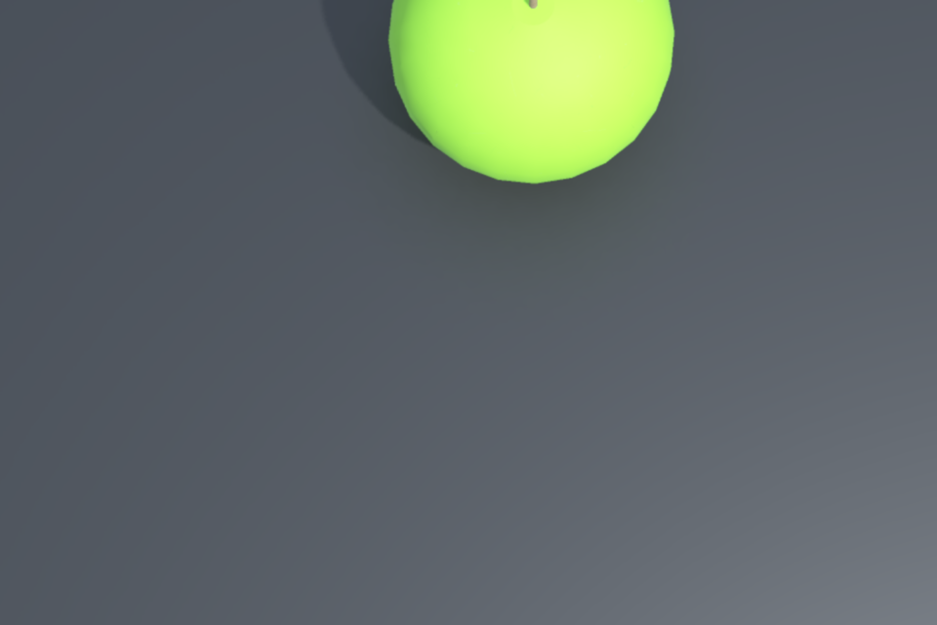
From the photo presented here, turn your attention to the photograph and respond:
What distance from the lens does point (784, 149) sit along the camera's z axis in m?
0.85

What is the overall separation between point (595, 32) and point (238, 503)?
17.6 centimetres

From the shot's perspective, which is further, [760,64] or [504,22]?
[760,64]

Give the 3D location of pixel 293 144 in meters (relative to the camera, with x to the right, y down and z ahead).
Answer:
(-0.053, -0.051, 0.851)

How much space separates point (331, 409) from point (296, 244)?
0.167ft

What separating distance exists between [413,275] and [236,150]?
6.6 cm

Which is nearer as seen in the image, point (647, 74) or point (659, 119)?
point (647, 74)

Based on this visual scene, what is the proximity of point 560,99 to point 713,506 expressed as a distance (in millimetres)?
135

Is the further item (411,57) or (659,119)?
(659,119)

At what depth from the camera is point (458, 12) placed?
784 mm

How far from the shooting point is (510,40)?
77.9 centimetres

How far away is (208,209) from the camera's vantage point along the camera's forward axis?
848 mm

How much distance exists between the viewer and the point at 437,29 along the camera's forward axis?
78.7 centimetres

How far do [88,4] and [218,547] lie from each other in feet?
0.56

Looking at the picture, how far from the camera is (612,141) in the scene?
0.80 metres

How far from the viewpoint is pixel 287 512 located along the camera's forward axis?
0.83m

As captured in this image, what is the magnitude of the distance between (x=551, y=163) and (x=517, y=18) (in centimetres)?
4.5

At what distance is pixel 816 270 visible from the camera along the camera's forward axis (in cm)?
84.4

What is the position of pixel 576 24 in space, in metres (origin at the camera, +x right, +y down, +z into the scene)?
(0.030, -0.079, 0.780)

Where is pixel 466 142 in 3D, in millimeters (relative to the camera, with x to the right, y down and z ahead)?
(-1, -48, 797)

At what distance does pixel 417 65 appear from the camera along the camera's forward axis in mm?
794
